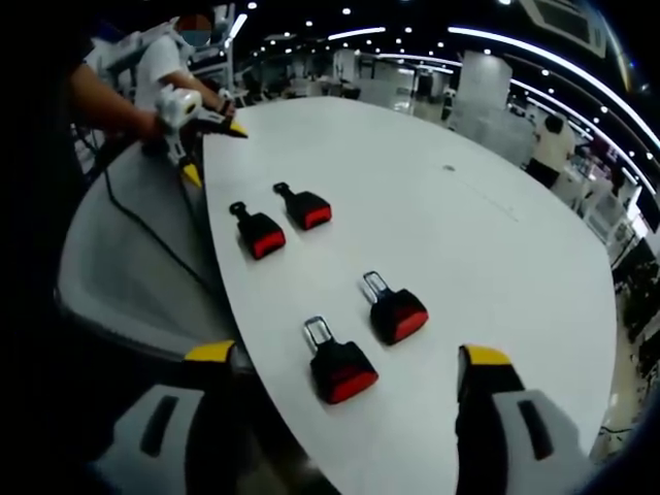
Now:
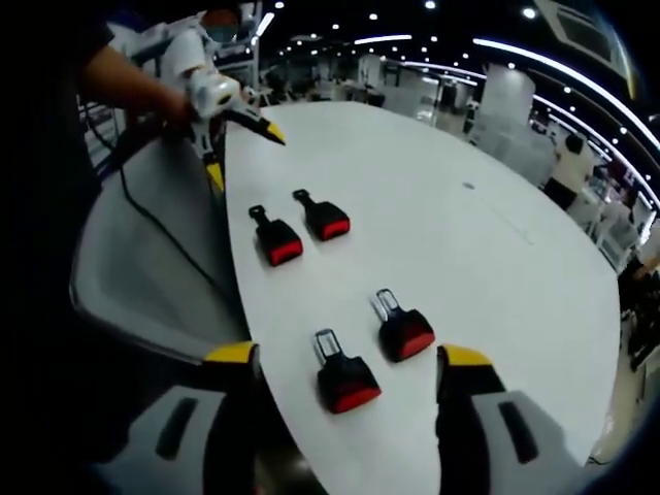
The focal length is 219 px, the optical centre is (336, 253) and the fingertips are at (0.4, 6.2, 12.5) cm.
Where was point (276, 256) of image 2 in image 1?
[259, 248]
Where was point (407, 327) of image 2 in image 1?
[398, 308]
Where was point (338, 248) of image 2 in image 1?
[321, 235]
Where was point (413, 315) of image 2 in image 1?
[402, 295]
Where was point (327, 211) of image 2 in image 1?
[307, 201]
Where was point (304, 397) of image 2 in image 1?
[300, 389]
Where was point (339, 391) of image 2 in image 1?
[333, 380]
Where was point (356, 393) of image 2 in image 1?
[351, 380]
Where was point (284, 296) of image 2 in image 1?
[270, 287]
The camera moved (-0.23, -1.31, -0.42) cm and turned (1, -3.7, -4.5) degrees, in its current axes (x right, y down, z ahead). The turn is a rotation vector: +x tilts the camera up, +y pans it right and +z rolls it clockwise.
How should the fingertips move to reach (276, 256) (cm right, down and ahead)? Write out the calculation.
In image 1: (259, 248)
Lens distortion: small
Without the rotation = (259, 248) rotated by (-1, 3.7, 4.5) degrees = (275, 247)
Shift in y = 247 - 256 = -9 px, too small to triangulate
Depth by eye ~ 27.9 cm
Right of the camera ~ -7.8 cm
Down from the camera ~ 0.3 cm
From the fingertips = (right, down, depth) - fingertips = (-7.8, 0.3, 27.9) - (0.4, 6.2, 12.5) = (-8.2, -5.9, 15.4) cm
Between the fingers? no
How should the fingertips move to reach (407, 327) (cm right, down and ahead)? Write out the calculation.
In image 1: (398, 308)
Lens distortion: small
Without the rotation = (398, 308) rotated by (-1, 3.7, 4.5) degrees = (409, 319)
Shift in y = 319 - 327 = -8 px, too small to triangulate
Depth by eye ~ 21.2 cm
Right of the camera ~ 7.4 cm
Down from the camera ~ 7.7 cm
From the fingertips = (right, down, depth) - fingertips = (7.4, 7.7, 21.2) - (0.4, 6.2, 12.5) = (7.0, 1.5, 8.7) cm
Between the fingers? no
